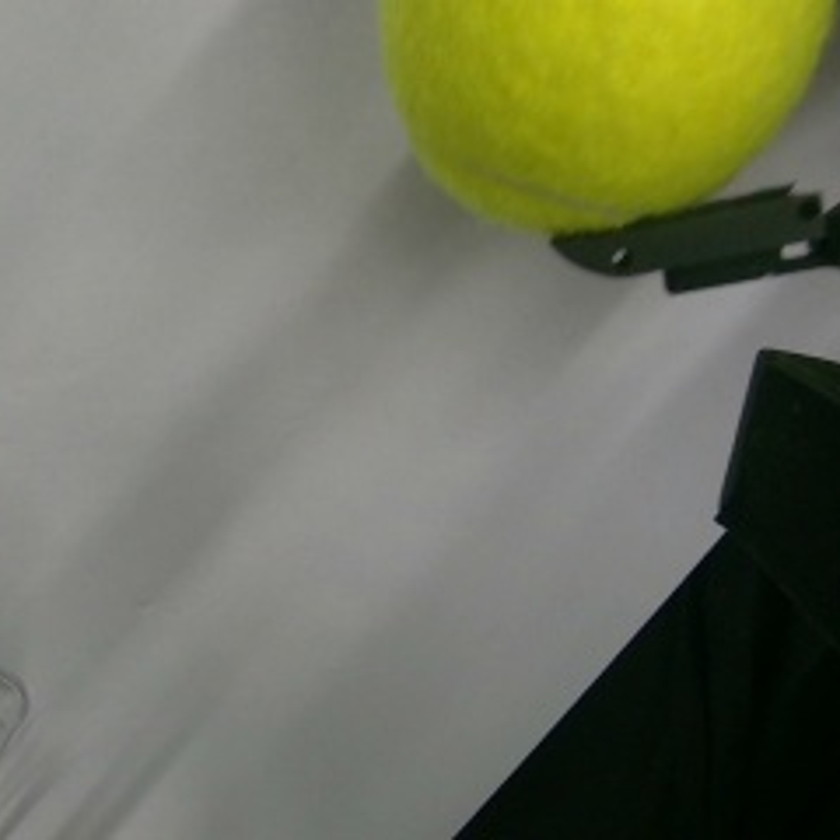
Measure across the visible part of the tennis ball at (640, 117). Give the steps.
True size: about 5.5 cm
Edges: (404, 117), (785, 117)
Size in the image = 785 - 404 = 381 px
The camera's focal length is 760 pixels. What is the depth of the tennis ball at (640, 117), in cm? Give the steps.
Distance = focal length * true size / size in the image = 760 * 5.5 / 381 = 11.0 cm
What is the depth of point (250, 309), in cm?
19.0
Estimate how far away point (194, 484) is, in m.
0.20
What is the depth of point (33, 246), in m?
0.18
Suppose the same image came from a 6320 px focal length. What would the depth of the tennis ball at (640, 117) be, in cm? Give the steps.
Distance = focal length * true size / size in the image = 6320 * 5.5 / 381 = 91.2 cm
